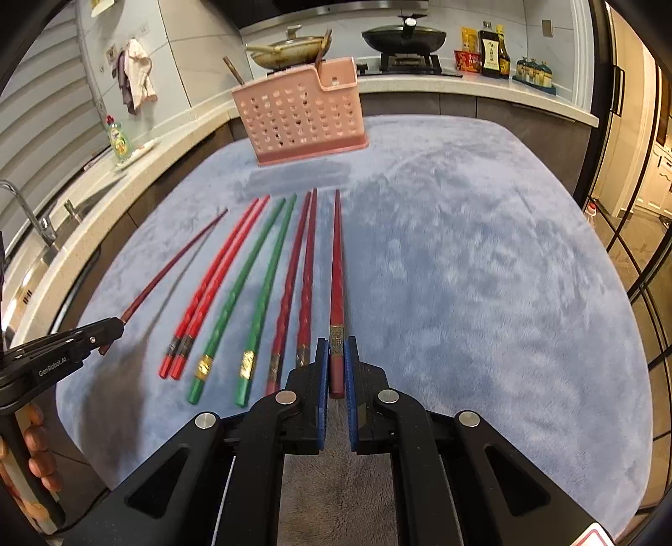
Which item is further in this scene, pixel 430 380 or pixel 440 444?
pixel 430 380

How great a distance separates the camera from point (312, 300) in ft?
0.646

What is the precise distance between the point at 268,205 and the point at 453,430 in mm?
301

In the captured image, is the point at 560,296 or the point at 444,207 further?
the point at 444,207

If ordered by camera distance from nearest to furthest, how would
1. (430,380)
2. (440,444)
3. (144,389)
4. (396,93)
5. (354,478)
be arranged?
1. (440,444)
2. (354,478)
3. (430,380)
4. (144,389)
5. (396,93)

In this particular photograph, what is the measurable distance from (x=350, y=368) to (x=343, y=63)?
41.5cm

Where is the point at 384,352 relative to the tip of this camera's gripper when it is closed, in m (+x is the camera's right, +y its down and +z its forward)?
(0.029, 0.008, 0.030)

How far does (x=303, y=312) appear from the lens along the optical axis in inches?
7.36

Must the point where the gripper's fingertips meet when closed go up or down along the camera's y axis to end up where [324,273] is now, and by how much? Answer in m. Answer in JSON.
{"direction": "up", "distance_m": 0.044}

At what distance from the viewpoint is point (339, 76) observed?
31.0cm

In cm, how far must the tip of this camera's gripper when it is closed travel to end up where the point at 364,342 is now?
4.1

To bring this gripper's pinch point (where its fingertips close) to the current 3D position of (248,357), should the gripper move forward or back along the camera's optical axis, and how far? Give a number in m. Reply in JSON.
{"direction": "forward", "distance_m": 0.040}

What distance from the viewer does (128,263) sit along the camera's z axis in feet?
0.990

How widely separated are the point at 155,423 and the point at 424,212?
1.005 feet

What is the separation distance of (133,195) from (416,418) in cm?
60.3

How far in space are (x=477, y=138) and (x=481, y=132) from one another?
0.040 meters

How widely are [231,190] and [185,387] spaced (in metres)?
0.297

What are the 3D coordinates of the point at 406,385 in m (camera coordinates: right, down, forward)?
(0.041, 0.061, 0.142)

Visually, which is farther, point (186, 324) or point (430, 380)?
point (186, 324)

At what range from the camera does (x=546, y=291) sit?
6.16 inches

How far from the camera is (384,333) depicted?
0.550ft

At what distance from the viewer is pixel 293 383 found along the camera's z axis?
0.281 ft

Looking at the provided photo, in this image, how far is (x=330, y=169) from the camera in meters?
0.331

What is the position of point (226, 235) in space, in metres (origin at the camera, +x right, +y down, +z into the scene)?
(-0.129, -0.054, 0.279)

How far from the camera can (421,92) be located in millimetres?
587

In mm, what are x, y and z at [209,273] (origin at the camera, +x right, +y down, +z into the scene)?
(-128, -9, 239)

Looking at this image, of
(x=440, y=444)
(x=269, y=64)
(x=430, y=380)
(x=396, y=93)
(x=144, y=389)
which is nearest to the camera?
(x=440, y=444)
